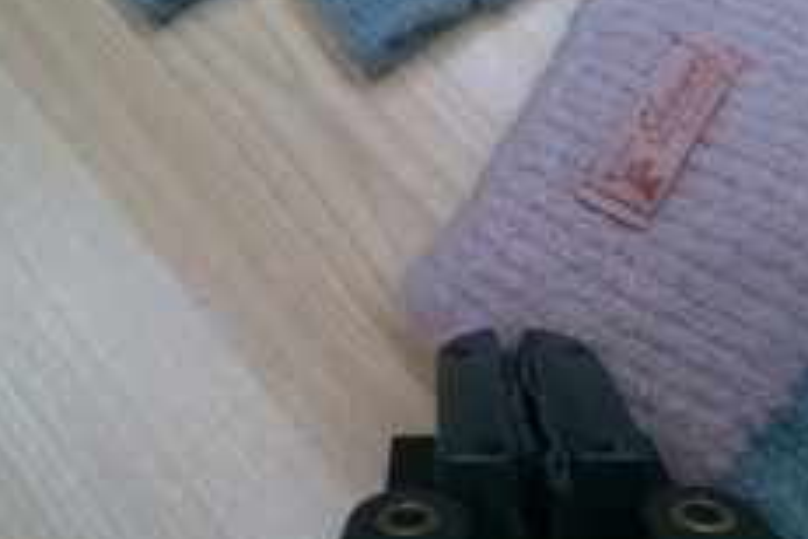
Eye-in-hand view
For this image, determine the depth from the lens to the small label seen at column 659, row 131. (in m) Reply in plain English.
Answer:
From the lens, the small label seen at column 659, row 131 is about 0.127 meters away.
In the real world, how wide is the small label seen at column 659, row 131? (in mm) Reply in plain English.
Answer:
A grasp on the small label seen at column 659, row 131 requires a jaw opening of about 12 millimeters.
